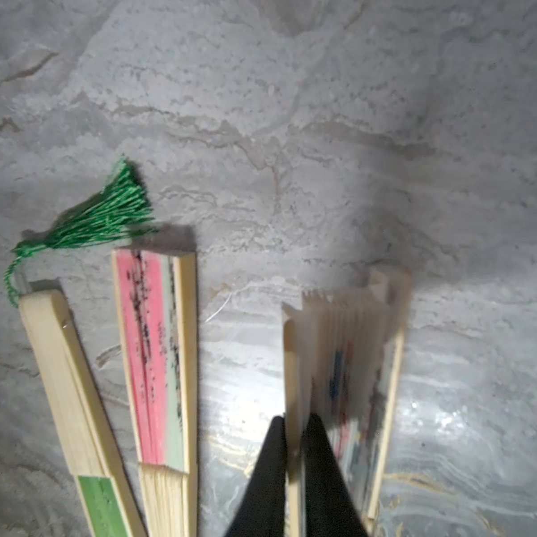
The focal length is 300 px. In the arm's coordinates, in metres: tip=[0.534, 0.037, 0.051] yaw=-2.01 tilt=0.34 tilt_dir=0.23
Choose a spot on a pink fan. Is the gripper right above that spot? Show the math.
Pink fan: pixel (155, 363)
Where the gripper would land: (320, 376)
Offset right in the image ≈ -0.077 m
Offset up in the image ≈ -0.002 m
Image right, in the arm's axes = (cos(yaw), sin(yaw)) = (cos(-2.01), sin(-2.01)) = (-0.425, -0.905)
Image up, in the arm's axes = (-sin(yaw), cos(yaw)) = (0.905, -0.425)
Move = offset right · image right + offset up · image up = -0.077 · (-0.425, -0.905) + (-0.002) · (0.905, -0.425) = (0.031, 0.071) m
Goal = tip + move = (0.534, 0.037) + (0.031, 0.071) = (0.565, 0.108) m
Distance to move = √(0.031² + 0.071²) = 0.077 m
Lined up (within 0.02 m)? 0.077 ≥ 0.02, so no
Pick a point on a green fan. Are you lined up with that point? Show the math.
Green fan: pixel (67, 372)
Where the gripper would land: (320, 376)
Offset right in the image ≈ -0.137 m
Offset up in the image ≈ -0.018 m
Image right, in the arm's axes = (cos(yaw), sin(yaw)) = (cos(-2.01), sin(-2.01)) = (-0.425, -0.905)
Image up, in the arm's axes = (-sin(yaw), cos(yaw)) = (0.905, -0.425)
Move = offset right · image right + offset up · image up = -0.137 · (-0.425, -0.905) + (-0.018) · (0.905, -0.425) = (0.042, 0.132) m
Goal = tip + move = (0.534, 0.037) + (0.042, 0.132) = (0.576, 0.169) m
Distance to move = √(0.042² + 0.132²) = 0.139 m
Lined up (within 0.02 m)? 0.139 ≥ 0.02, so no
